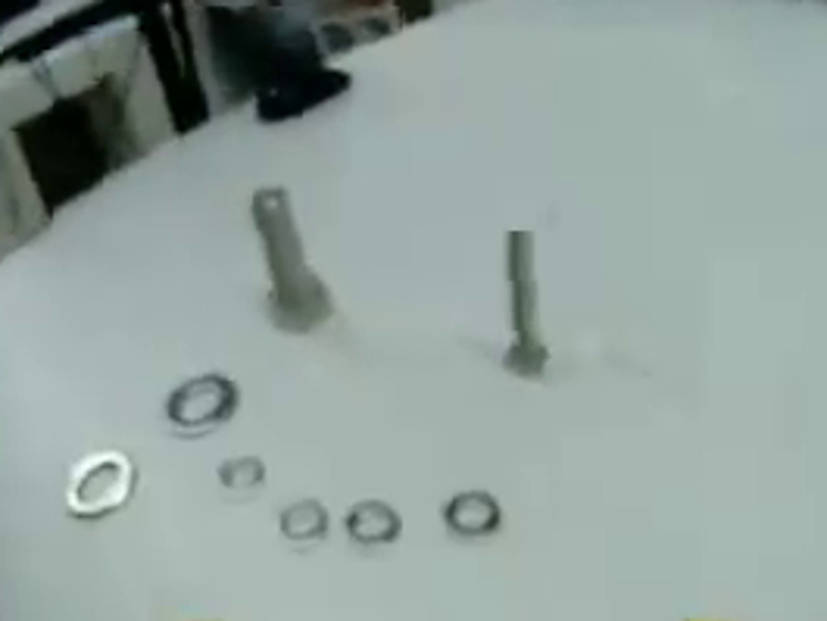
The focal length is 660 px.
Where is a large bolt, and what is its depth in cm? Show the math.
Location: (301, 301)
Edges: (263, 193), (308, 326)
Apparent size = sqrt((308 - 263)^2 + (326 - 193)^2) = 140 px
Physical size ≈ 6.3 cm
Distance from the camera = focal length * physical size / apparent size = 660 * 6.3 / 140 = 29.7 cm
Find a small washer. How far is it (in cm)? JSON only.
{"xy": [475, 510], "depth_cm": 20.9}
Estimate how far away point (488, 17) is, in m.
0.625
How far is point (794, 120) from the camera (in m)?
0.391
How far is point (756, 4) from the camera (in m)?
0.623
